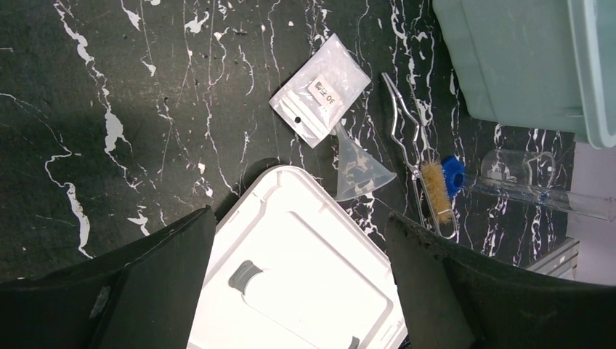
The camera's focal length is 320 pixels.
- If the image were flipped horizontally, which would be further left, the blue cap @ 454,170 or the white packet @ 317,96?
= the blue cap
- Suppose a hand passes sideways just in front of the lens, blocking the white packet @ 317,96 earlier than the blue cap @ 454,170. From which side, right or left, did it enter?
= left
